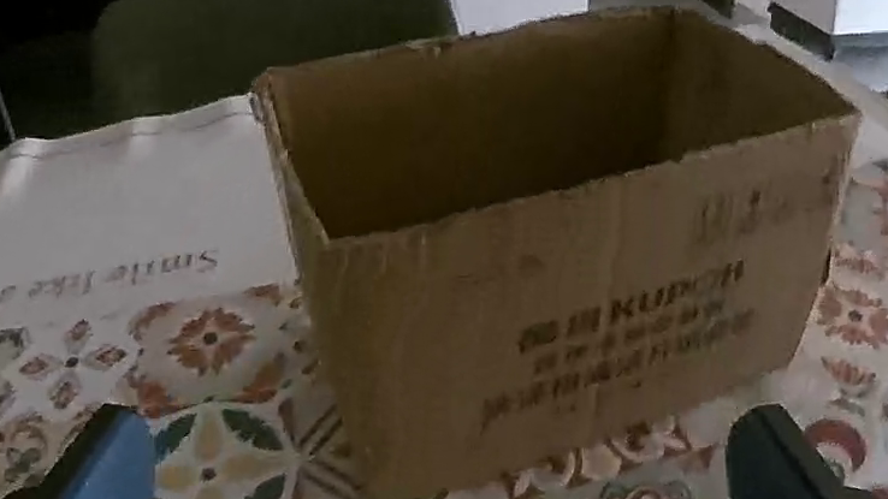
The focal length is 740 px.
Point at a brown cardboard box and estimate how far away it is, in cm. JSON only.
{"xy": [552, 232], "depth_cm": 24.5}
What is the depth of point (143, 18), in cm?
67.8
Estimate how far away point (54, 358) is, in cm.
40.4
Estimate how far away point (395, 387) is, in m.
0.261
